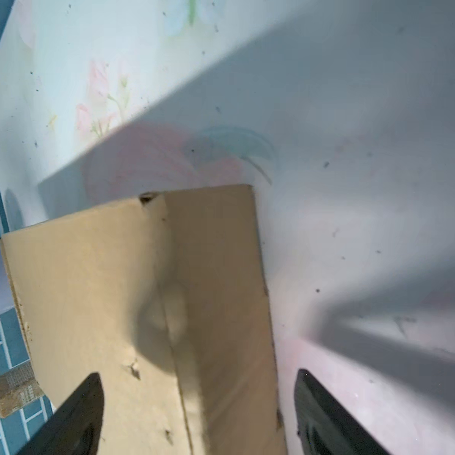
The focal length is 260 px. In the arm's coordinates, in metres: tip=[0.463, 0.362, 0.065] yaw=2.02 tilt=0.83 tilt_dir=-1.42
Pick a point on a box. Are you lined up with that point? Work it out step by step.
Box: at (137, 280)
Where the gripper would land if lowered vertically: (192, 385)
Gap right in the image: about -0.018 m
Gap up in the image: about 0.036 m
Image right, in the arm's axes = (cos(yaw), sin(yaw)) = (cos(2.02), sin(2.02)) = (-0.434, 0.901)
Image up, in the arm's axes = (-sin(yaw), cos(yaw)) = (-0.901, -0.434)
Move = gap right * image right + gap up * image up = -0.018 * (-0.434, 0.901) + 0.036 * (-0.901, -0.434) = (-0.025, -0.032) m
Goal = tip + move = (0.463, 0.362) + (-0.025, -0.032) = (0.438, 0.330) m
Distance to move = sqrt((-0.025)^2 + (-0.032)^2) = 0.041 m
Lined up (within 0.02 m)? 0.041 >= 0.02, so no
